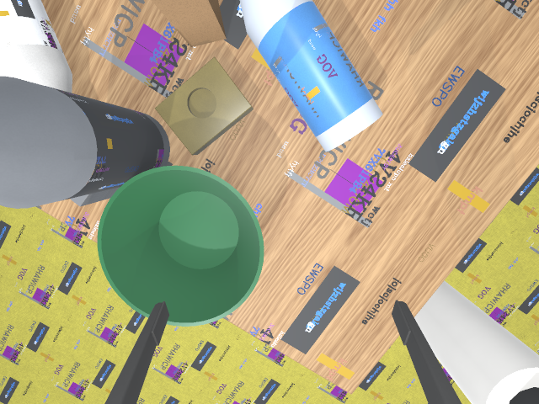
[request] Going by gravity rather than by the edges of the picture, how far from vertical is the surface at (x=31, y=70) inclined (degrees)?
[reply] 52 deg.
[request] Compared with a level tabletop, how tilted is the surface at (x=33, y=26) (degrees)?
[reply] 62 deg.
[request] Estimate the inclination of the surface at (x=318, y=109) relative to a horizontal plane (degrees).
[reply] 39 deg.
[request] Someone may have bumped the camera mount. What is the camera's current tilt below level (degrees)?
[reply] 80 deg.
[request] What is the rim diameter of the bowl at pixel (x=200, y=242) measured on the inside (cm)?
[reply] 12.4 centimeters.
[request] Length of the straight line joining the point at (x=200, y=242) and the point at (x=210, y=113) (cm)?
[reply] 12.0 centimeters.
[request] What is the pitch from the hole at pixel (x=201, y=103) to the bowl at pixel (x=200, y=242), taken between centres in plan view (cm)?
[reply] 11.6 centimeters.
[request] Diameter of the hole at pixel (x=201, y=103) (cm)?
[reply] 2.5 centimeters.
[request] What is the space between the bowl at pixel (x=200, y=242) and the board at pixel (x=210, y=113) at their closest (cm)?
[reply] 2.3 centimeters.
